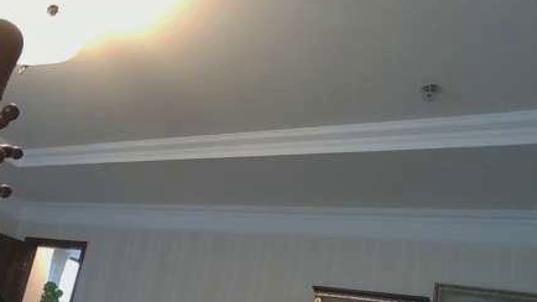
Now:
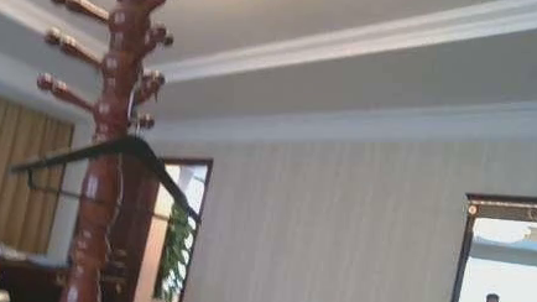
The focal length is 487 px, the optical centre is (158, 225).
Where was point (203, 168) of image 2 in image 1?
[77, 251]
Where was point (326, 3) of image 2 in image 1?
[189, 110]
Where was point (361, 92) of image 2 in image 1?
[223, 189]
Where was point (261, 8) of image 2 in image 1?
[132, 108]
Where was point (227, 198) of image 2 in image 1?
[99, 282]
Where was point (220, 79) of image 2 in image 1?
[94, 168]
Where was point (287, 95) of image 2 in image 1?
[157, 187]
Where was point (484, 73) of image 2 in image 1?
[321, 182]
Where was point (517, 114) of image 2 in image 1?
[349, 217]
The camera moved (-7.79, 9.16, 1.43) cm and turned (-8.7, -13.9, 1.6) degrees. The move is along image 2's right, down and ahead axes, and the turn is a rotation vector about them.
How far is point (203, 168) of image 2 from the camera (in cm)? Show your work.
In image 1: (77, 251)
Lens distortion: small
Without the rotation = (77, 251) rotated by (8.7, 13.9, -1.6) degrees = (196, 177)
Parallax in y = 177 - 168 = 9 px, too small to triangulate
Estimated depth ≈ 495.6 cm
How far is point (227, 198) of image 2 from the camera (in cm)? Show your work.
In image 1: (99, 282)
Lens distortion: small
Without the rotation = (99, 282) rotated by (8.7, 13.9, -1.6) degrees = (219, 207)
Parallax in y = 207 - 198 = 9 px, too small to triangulate
Estimated depth ≈ 462.9 cm
